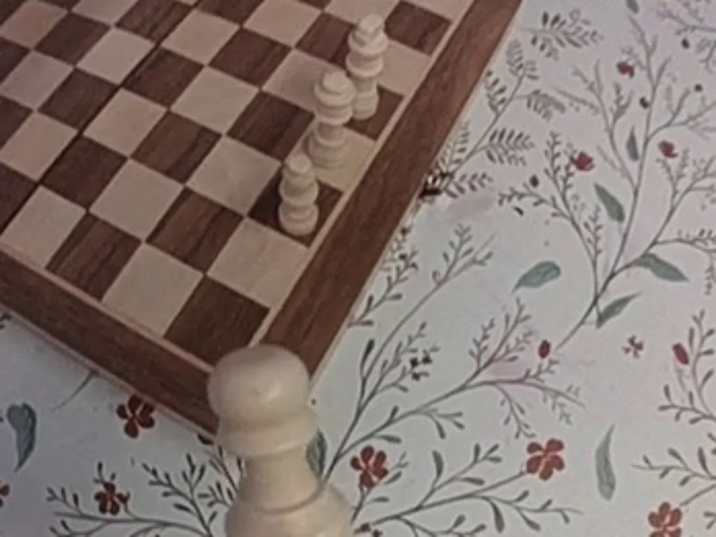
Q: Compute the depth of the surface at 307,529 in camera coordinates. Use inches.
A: 2.8
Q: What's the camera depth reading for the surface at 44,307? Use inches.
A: 10.2
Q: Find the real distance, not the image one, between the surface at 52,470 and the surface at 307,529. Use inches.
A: 8.8
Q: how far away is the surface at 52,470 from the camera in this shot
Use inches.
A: 10.0
